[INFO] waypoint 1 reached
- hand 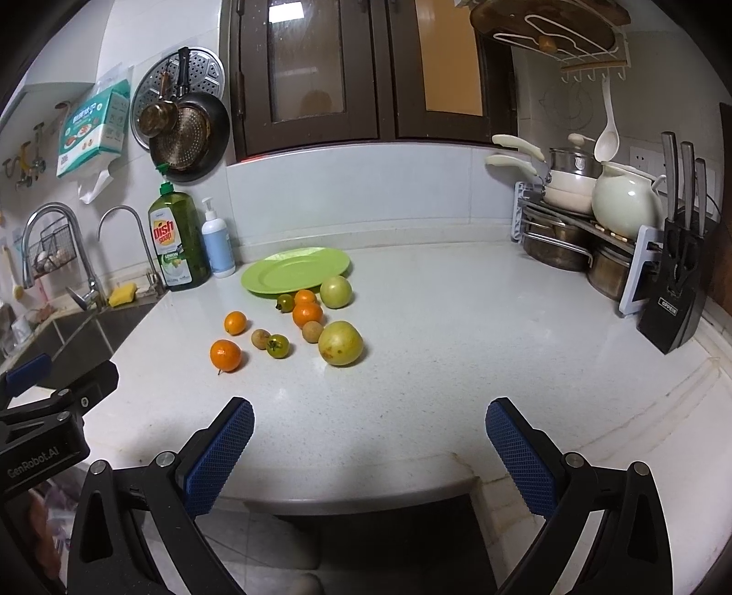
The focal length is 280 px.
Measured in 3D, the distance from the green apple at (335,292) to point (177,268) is 16 in.
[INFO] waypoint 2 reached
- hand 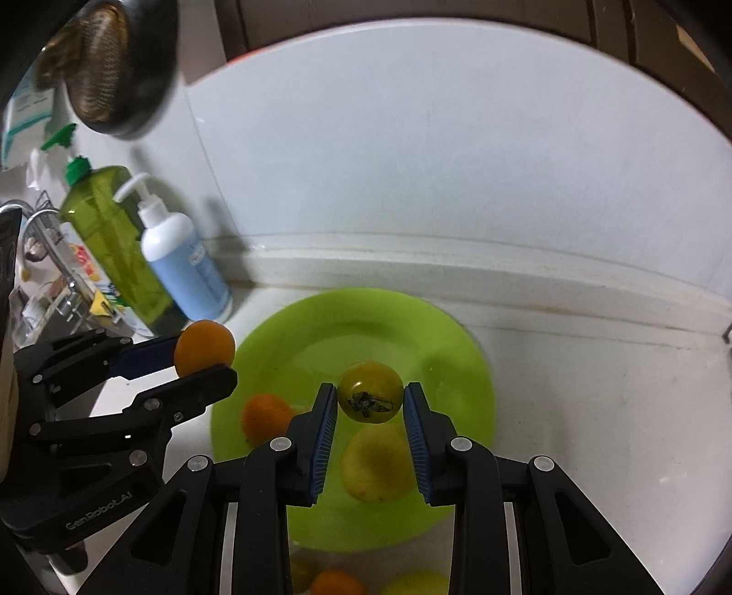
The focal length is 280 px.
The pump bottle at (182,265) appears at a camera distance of 9 in.
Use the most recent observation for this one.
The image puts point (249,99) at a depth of 7 in.
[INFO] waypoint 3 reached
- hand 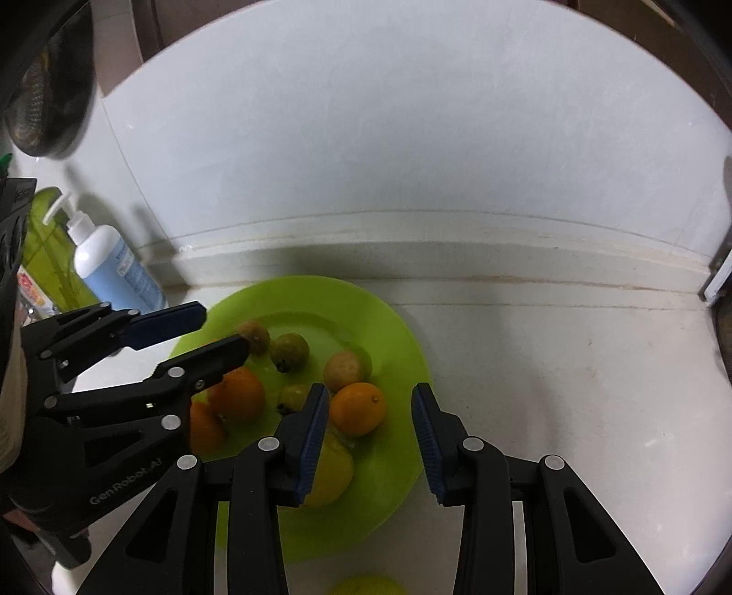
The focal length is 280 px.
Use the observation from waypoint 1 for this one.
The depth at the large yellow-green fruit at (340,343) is 12 in.
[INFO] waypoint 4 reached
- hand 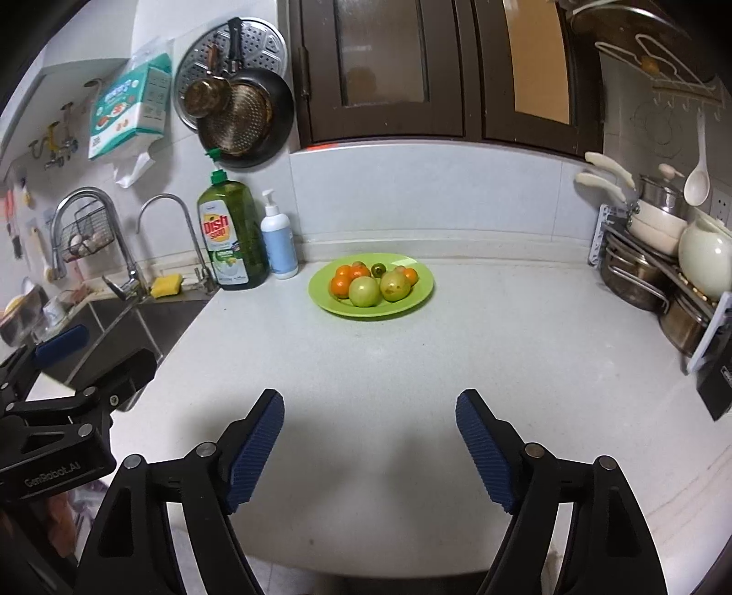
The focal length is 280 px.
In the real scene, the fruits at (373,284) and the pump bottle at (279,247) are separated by 9 in, point to point.
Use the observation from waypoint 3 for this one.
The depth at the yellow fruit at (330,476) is 5 in.
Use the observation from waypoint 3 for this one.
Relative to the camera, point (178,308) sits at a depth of 5 in.
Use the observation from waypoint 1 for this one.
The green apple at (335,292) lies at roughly 16 in from the camera.
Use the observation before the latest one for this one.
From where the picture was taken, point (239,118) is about 6 in away.
